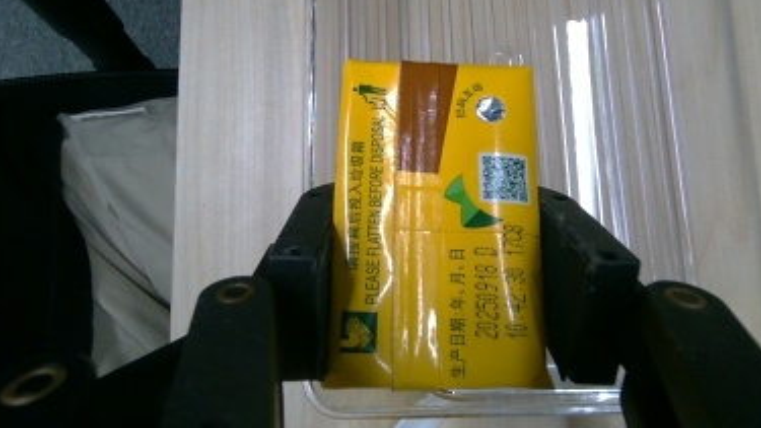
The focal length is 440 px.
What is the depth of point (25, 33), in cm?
90.7
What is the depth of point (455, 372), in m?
0.068
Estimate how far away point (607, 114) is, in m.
0.206
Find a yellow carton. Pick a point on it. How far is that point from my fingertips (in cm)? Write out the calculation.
Where the fingertips would meet: at (424, 210), depth ~ 11.2 cm
Yellow carton: at (435, 270), depth ~ 7.0 cm
Forward = object depth - fingertip depth = 7.0 - 11.2 = -4.2 cm
Right of the fingertips ~ -0.1 cm
Down from the fingertips ~ 0.7 cm
Straight-line distance = sqrt(forward**2 + right**2 + down**2) = sqrt((-4.2)**2 + (-0.1)**2 + 0.7**2) = 4.3 cm
